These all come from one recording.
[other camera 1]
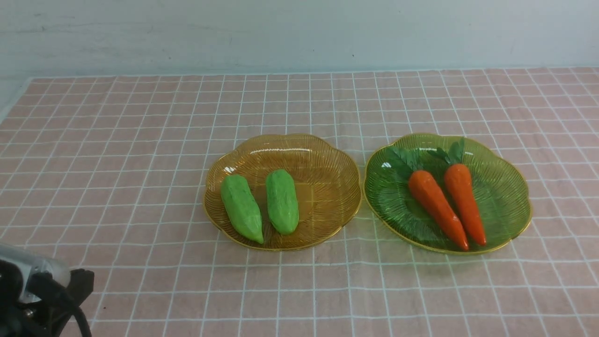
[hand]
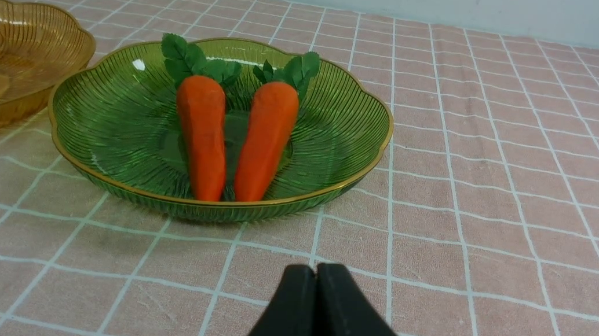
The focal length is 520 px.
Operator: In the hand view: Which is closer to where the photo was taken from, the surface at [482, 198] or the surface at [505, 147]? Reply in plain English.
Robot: The surface at [482, 198] is closest.
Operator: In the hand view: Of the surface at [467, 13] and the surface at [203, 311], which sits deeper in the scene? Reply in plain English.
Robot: The more distant is the surface at [467, 13].
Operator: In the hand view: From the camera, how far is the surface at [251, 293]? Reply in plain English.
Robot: The depth is 30.0cm.
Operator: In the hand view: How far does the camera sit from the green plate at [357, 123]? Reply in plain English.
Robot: Looks like 44.3cm.
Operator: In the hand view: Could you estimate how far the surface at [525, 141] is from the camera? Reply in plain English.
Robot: Looks like 49.4cm.
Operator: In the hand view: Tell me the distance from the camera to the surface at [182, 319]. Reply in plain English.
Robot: It's roughly 27.7cm from the lens.
